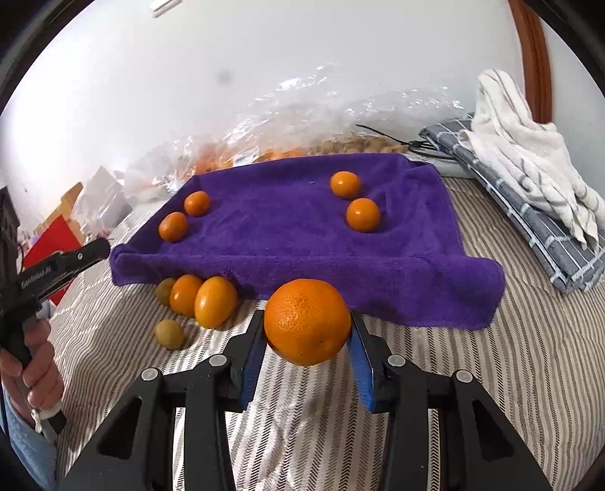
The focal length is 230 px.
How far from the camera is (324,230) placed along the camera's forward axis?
0.726 feet

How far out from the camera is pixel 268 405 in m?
0.117

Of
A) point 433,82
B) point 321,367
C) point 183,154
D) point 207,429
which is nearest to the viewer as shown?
point 207,429

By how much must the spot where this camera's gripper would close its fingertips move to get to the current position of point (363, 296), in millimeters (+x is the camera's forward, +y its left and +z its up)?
(17, -36, 11)

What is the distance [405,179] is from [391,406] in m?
0.202

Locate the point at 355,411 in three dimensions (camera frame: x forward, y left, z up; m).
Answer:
(0.107, -0.027, -0.085)

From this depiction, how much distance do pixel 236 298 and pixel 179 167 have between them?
363mm

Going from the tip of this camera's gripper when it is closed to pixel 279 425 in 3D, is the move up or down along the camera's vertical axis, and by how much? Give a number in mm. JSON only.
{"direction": "down", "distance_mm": 59}

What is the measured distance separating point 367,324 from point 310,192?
190mm

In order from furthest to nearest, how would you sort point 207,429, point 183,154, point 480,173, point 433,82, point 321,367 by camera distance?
point 183,154, point 433,82, point 480,173, point 321,367, point 207,429

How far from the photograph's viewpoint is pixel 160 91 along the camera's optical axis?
1.236 ft

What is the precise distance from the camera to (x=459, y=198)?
9.35 inches

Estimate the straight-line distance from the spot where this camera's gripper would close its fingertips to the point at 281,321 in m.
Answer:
0.035

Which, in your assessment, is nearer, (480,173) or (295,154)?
(480,173)

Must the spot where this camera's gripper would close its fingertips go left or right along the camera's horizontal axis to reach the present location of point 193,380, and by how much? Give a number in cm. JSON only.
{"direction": "left", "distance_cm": 3.9}

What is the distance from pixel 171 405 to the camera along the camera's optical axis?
0.062 m

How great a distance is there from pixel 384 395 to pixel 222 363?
0.190 feet

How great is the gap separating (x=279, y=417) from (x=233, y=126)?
495 millimetres

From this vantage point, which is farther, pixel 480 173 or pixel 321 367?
pixel 480 173

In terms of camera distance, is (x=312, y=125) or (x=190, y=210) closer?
(x=190, y=210)

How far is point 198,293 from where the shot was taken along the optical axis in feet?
0.532

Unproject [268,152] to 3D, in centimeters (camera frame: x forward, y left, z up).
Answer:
(37.3, 6.7, 18.3)

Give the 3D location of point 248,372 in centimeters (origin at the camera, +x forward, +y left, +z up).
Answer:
(7.5, 2.1, -4.2)

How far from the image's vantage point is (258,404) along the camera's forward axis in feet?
0.388

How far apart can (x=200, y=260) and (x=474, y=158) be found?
30.8 centimetres

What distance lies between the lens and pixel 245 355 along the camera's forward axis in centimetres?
8.2

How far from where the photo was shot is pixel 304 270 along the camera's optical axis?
150 millimetres
